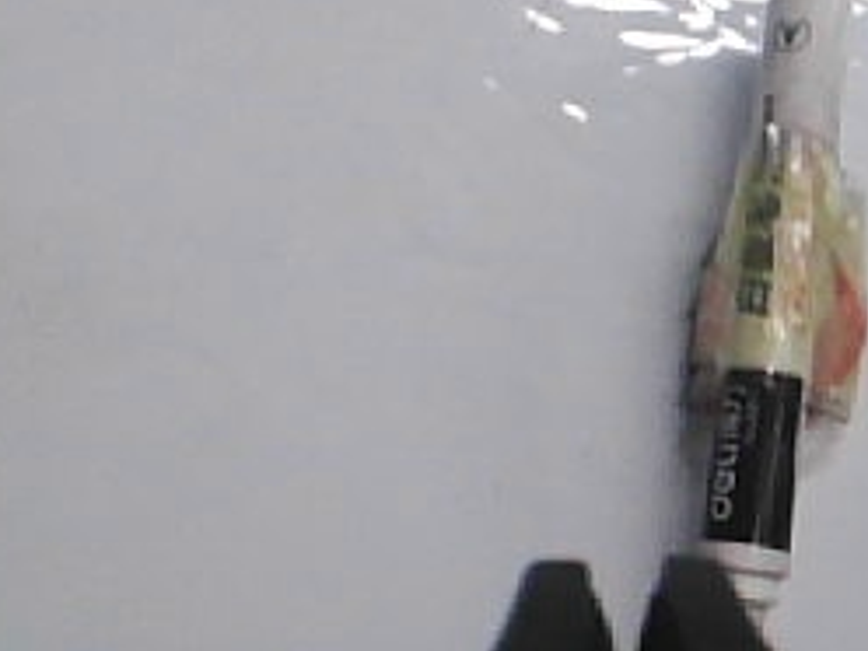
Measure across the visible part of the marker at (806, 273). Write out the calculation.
Actual size ~ 2.7 cm
Opposite edges: (711, 256), (863, 284)
Apparent size = sqrt((863 - 711)**2 + (284 - 256)**2) = 155 px
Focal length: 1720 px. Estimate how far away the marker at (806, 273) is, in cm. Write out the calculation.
Depth = focal length * actual size / apparent size = 1720 * 2.7 / 155 = 30.0 cm
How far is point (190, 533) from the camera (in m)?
0.284
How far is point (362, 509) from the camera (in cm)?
28.9
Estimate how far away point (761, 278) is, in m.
0.284
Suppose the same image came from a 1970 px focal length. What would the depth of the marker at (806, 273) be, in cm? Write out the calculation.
Depth = focal length * actual size / apparent size = 1970 * 2.7 / 155 = 34.3 cm
